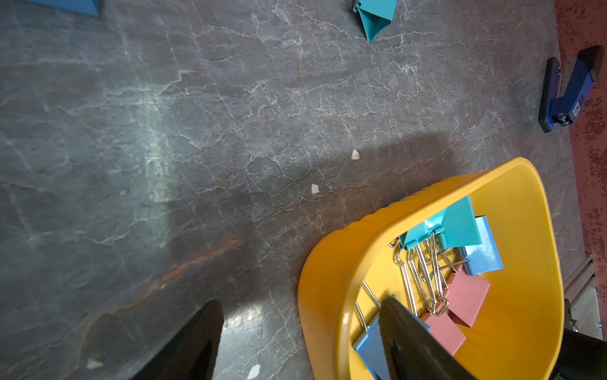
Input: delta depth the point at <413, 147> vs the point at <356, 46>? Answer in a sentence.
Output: Along the optical axis, the point at <413, 147> is offset behind the point at <356, 46> by 2.8 cm.
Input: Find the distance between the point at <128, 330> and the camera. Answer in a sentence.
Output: The distance between the lens and the point at <128, 330> is 10.6 cm.
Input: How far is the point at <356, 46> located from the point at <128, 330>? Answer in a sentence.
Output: The estimated distance from the point at <128, 330> to the point at <356, 46> is 23.8 cm.
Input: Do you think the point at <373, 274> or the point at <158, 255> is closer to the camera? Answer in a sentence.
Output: Looking at the point at <373, 274> and the point at <158, 255>, the camera sits closer to the point at <158, 255>.
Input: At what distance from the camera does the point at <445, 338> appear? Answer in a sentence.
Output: The point at <445, 338> is at a depth of 18.9 cm.
